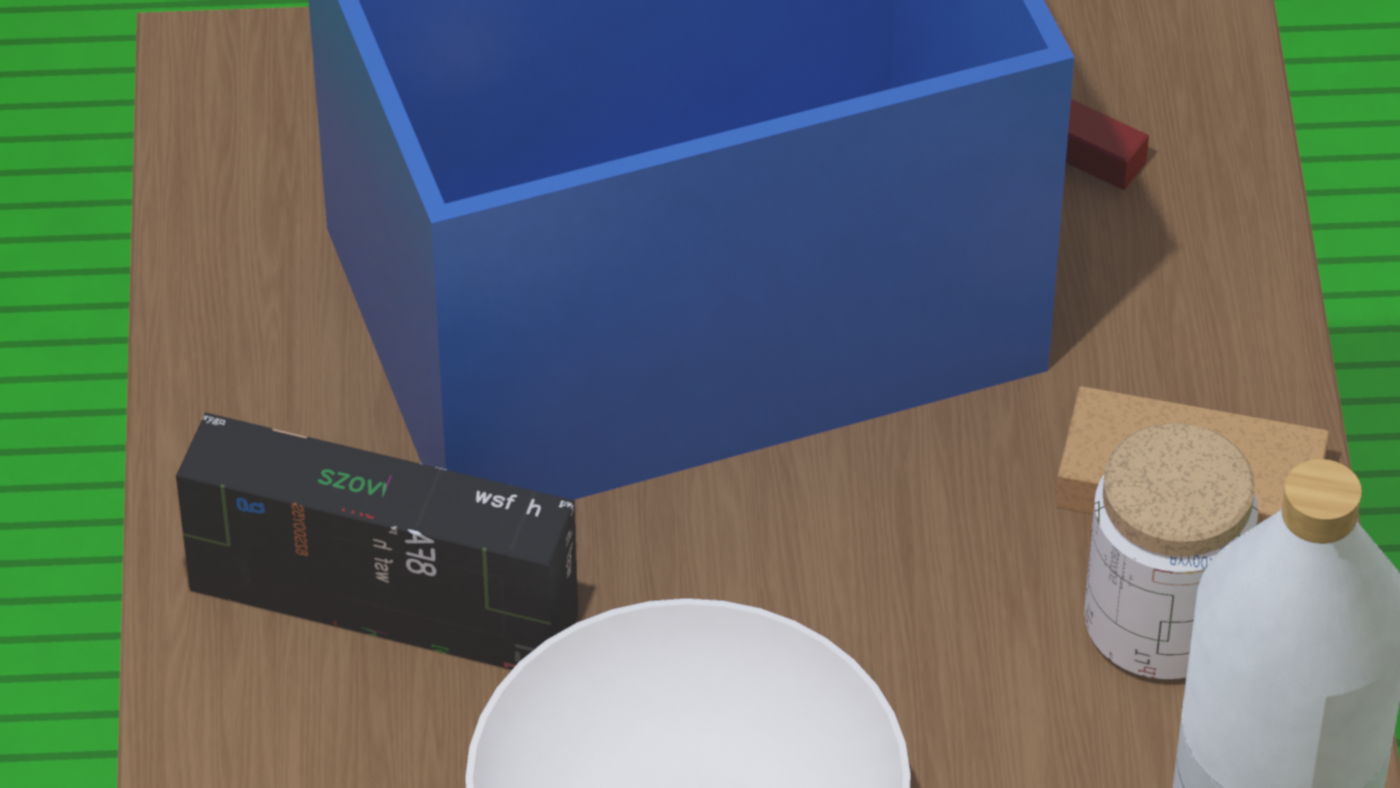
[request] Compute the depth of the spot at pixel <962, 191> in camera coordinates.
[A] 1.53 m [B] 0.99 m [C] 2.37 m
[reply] [C] 2.37 m
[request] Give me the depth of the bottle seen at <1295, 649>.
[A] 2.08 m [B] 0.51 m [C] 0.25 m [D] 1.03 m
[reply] [A] 2.08 m
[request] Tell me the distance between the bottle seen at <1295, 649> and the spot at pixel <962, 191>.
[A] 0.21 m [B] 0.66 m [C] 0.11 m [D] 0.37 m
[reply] [D] 0.37 m
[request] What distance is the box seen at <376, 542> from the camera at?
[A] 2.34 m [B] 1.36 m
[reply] [A] 2.34 m
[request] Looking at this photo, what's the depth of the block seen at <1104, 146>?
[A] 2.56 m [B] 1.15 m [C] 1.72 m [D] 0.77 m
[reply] [A] 2.56 m
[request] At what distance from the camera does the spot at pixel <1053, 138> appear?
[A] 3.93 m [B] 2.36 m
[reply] [B] 2.36 m
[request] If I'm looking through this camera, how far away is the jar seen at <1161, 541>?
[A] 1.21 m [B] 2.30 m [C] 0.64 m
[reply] [B] 2.30 m
